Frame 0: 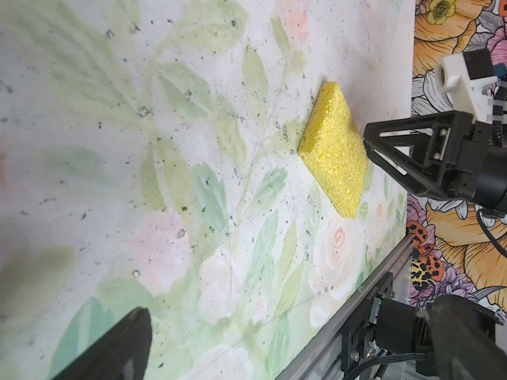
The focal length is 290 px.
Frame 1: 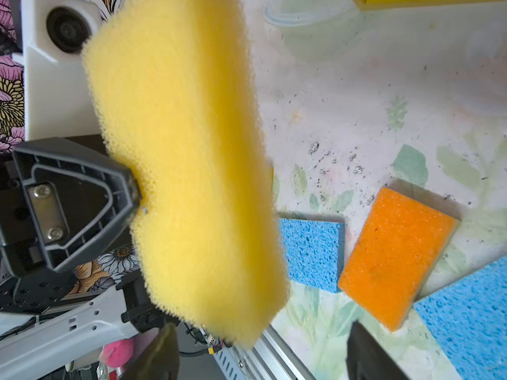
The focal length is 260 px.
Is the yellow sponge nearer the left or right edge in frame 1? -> left
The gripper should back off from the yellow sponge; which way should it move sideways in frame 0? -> left
